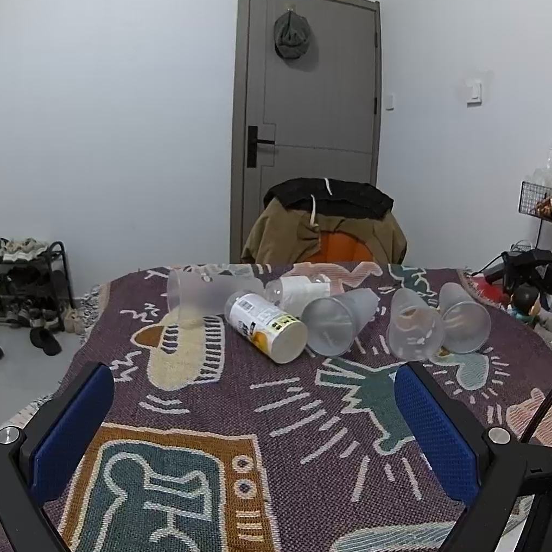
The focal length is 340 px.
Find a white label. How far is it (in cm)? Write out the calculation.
Position in the image: (260, 320)
Edges: (245, 337), (272, 304)
Size in pixels = sqrt((272 - 245)**2 + (337 - 304)**2) = 43 px
Actual size ~ 6.0 cm
Depth = focal length * actual size / size in pixels = 340 * 6.0 / 43 = 47.4 cm
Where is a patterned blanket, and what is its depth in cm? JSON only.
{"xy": [233, 472], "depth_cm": 26.9}
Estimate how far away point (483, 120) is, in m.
0.99
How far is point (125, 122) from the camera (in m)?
1.65
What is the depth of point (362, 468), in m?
0.27
